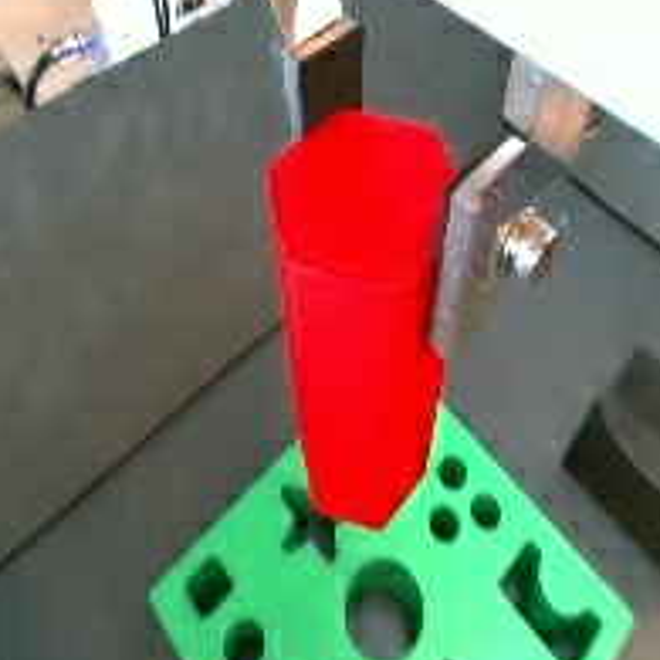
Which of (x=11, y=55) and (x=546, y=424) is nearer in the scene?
(x=546, y=424)

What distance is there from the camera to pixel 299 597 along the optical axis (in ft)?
1.140

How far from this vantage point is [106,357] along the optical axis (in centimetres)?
43.7

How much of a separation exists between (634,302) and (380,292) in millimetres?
511

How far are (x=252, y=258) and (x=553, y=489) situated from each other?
12.06 inches

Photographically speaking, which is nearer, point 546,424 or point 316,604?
point 316,604

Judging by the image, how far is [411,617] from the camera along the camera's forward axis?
0.382 m

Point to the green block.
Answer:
[401,641]

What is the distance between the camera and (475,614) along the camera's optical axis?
1.116 ft

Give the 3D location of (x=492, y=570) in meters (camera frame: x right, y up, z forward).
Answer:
(0.112, -0.124, 0.353)

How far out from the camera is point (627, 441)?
0.448 meters

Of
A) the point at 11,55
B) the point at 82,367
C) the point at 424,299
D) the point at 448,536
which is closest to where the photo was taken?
the point at 424,299

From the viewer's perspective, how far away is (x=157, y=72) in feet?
1.463

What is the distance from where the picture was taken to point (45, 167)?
0.407 metres

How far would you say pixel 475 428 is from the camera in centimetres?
46.4

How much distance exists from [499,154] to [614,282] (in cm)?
50.4

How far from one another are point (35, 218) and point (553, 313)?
18.20 inches

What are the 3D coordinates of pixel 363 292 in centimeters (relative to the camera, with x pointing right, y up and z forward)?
(0.8, 0.6, 12.0)
